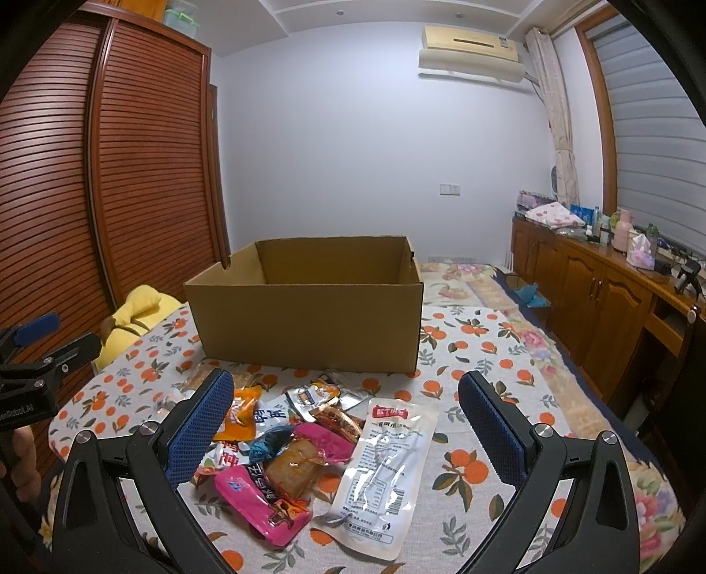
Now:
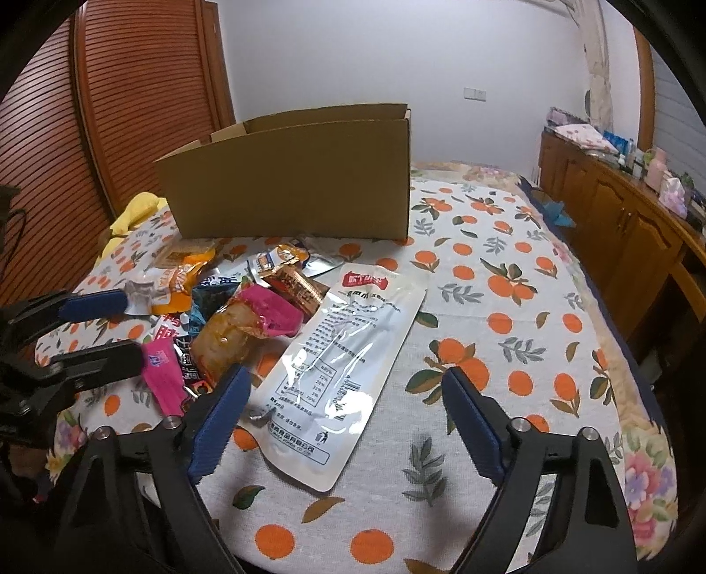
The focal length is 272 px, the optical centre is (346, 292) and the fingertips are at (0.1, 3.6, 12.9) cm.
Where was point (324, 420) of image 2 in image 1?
[385, 516]
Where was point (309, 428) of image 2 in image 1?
[377, 522]
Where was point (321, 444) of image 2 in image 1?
[387, 531]
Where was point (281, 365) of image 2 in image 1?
[344, 484]
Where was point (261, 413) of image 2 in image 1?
[337, 518]
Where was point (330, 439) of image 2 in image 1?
[392, 527]
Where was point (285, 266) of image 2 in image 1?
[330, 406]
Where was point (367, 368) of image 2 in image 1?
[406, 478]
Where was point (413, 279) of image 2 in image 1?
[426, 408]
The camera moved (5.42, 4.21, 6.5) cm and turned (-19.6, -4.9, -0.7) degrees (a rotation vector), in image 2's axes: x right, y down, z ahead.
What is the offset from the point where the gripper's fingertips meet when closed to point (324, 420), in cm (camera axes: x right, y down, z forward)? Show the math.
Match in image 1: (385, 516)
Lens distortion: too large to triangulate
Estimated depth ≈ 13.0 cm
Right of the camera ≈ -1.1 cm
Down from the camera ≈ 6.6 cm
From the fingertips = (right, down, depth) − fingertips = (-1.1, 6.6, 13.0) − (0.1, 3.6, 12.9) = (-1.2, 3.0, 0.1) cm
Between the fingers? no
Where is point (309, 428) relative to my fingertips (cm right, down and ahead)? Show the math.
Match in image 1: (377, 522)
Lens distortion: too large to triangulate
Estimated depth ≈ 12.6 cm
Right of the camera ≈ -1.8 cm
Down from the camera ≈ 6.9 cm
From the fingertips = (right, down, depth) − fingertips = (-1.8, 6.9, 12.6) − (0.1, 3.6, 12.9) = (-1.9, 3.3, -0.3) cm
Between the fingers? no
